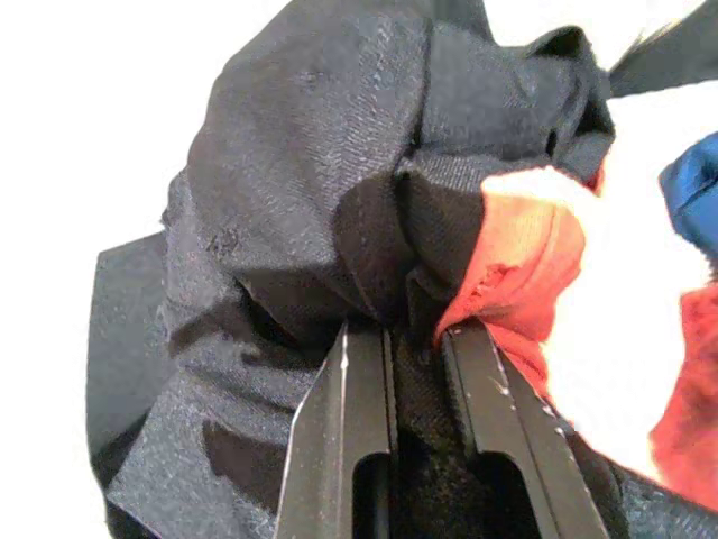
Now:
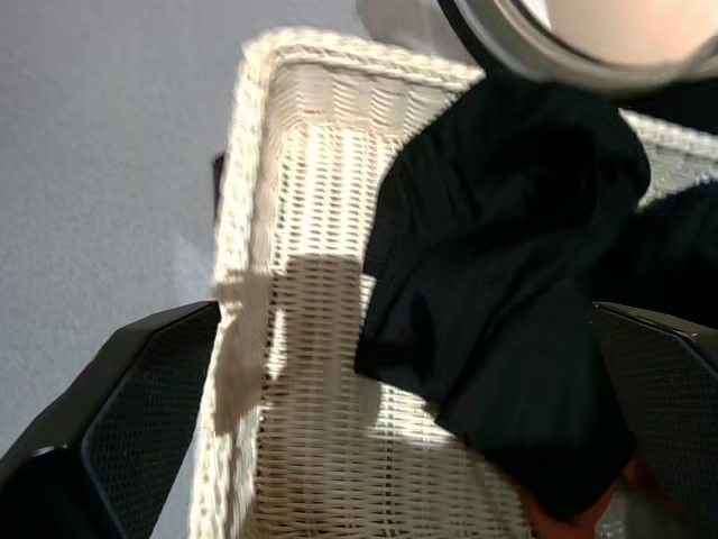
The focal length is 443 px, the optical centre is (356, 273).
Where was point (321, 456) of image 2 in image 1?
out of view
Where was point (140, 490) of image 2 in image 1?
on the gripper
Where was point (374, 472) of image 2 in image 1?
out of view
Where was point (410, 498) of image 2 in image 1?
out of view
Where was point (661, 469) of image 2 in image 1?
on the gripper
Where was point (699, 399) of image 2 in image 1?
on the gripper
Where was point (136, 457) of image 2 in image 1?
on the gripper
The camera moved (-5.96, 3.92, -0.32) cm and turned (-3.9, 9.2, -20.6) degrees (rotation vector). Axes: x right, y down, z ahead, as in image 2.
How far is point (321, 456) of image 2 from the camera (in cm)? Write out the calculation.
Same point in image 1: out of view, so can't triangulate
Depth ≈ 26.6 cm
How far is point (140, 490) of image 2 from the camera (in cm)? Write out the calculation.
Same point in image 1: it moves with the camera, so can't triangulate
Depth ≈ 7.5 cm
